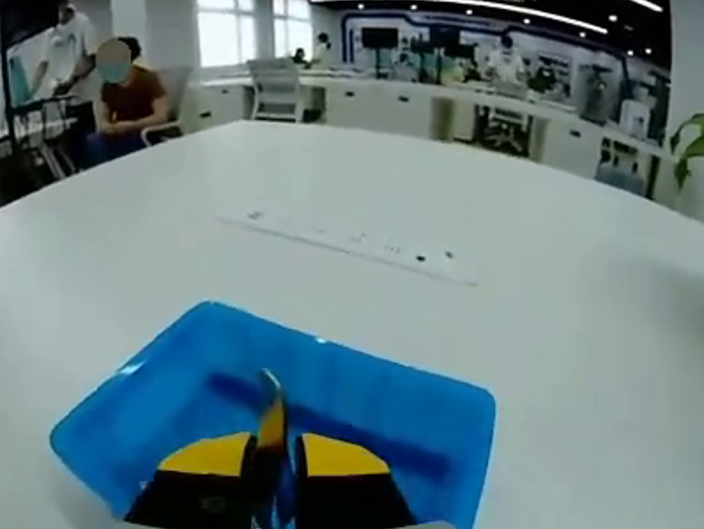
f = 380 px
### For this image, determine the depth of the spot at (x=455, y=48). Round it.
403 cm

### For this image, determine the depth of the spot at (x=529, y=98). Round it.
341 cm

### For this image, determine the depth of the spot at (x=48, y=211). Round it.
43 cm

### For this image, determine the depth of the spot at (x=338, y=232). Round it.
41 cm

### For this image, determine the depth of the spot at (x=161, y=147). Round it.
74 cm

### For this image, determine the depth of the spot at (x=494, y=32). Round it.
438 cm

